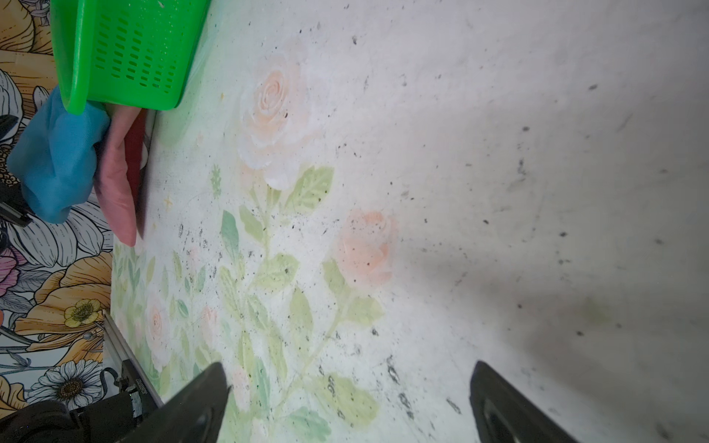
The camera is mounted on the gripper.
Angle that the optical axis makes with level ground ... 55 degrees
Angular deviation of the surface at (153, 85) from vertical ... 14 degrees
